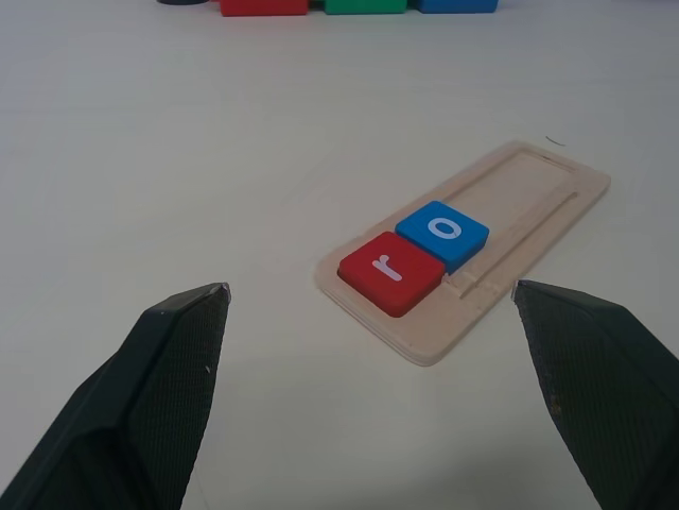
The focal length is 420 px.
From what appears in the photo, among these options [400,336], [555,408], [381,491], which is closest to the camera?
[555,408]

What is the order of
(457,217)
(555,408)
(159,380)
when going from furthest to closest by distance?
(457,217) → (555,408) → (159,380)

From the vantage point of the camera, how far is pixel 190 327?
79mm

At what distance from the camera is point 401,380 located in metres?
0.14

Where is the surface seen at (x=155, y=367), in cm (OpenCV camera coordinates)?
(-2.9, 1.7, 6.5)

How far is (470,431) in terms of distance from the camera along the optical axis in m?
0.12

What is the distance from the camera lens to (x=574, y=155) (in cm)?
24.8

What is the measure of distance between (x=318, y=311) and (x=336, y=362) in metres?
0.02

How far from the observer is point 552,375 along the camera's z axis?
88mm

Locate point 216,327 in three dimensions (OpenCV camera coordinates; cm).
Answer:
(-2.8, 1.5, 9.4)

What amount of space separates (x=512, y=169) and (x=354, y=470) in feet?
0.61

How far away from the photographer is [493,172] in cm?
23.2

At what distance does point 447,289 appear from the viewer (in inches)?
6.51

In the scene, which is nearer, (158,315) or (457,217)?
(158,315)

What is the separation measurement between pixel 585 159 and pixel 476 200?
87 millimetres

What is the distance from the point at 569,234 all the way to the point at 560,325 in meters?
0.13

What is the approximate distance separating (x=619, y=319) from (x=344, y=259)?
0.352 feet

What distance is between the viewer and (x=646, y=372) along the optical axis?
6.3cm

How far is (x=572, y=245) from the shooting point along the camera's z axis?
0.19m

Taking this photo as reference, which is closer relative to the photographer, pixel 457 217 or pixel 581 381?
pixel 581 381

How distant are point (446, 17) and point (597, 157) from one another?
306 millimetres

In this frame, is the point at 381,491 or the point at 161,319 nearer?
the point at 161,319

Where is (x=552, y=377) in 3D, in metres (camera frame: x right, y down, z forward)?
(0.044, 0.025, 0.088)
